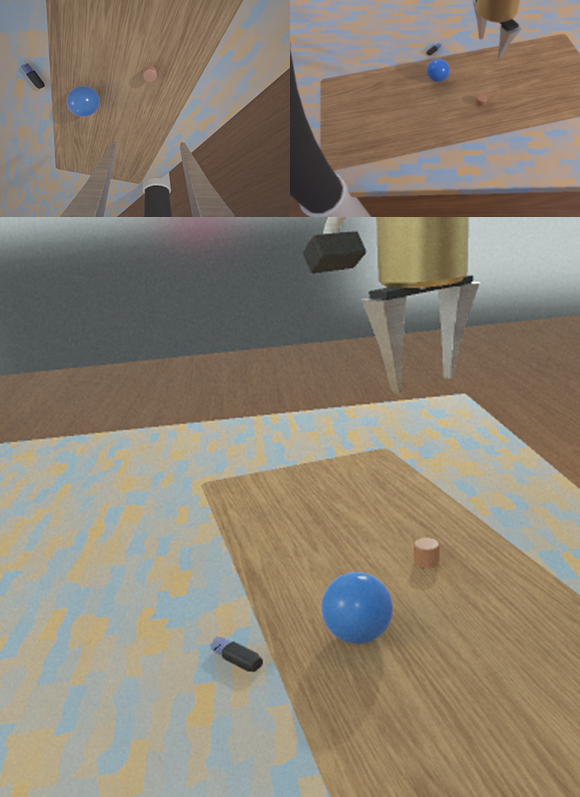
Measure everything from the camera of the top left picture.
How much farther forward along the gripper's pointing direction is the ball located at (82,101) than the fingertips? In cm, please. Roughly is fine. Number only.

12

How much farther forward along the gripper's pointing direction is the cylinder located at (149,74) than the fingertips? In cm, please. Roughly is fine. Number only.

15

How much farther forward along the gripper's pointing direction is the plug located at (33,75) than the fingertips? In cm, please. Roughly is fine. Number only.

16

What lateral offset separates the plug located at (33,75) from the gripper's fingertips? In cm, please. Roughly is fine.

21 to the left

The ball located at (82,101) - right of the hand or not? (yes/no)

no

